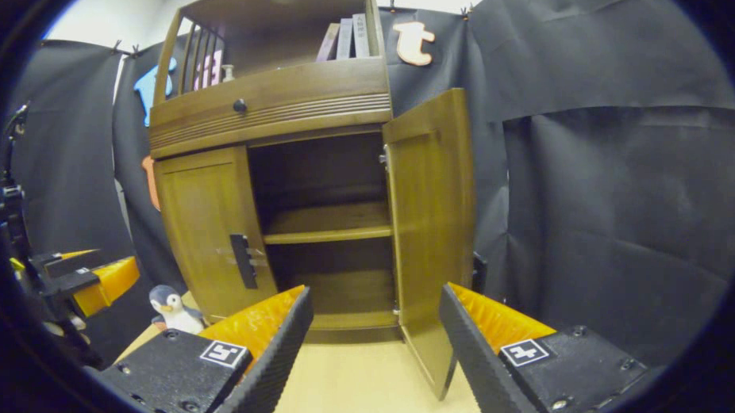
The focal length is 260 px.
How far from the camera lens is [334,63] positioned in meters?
0.383

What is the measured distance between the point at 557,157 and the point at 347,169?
71.4 centimetres

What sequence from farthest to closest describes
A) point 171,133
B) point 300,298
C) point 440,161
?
1. point 171,133
2. point 440,161
3. point 300,298

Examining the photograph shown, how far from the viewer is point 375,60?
385mm

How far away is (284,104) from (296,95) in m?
0.028

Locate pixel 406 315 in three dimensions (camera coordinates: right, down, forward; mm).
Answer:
(77, 249, 461)

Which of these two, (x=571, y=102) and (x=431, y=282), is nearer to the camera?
(x=431, y=282)

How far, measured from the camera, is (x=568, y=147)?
59.5 cm

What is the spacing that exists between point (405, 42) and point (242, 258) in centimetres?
109.7

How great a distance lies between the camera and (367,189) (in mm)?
798

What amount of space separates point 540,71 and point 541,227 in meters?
0.671

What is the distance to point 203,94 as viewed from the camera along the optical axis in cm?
37.9

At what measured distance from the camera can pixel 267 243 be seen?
0.494 m

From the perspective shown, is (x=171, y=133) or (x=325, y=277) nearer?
(x=171, y=133)

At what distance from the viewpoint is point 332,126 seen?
1.342 ft

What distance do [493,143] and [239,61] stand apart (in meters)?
1.146

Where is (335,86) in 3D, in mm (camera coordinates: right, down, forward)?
(-58, -239, 393)

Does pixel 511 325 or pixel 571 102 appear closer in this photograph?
pixel 511 325

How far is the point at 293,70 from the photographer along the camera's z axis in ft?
1.254

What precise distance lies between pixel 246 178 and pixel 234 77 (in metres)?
0.563

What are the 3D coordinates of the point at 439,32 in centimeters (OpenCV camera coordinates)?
(34.0, -93.3, 89.4)

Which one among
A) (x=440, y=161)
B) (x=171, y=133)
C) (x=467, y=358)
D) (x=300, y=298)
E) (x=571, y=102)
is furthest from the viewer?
(x=571, y=102)

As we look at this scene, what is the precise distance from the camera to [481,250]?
1.134 metres
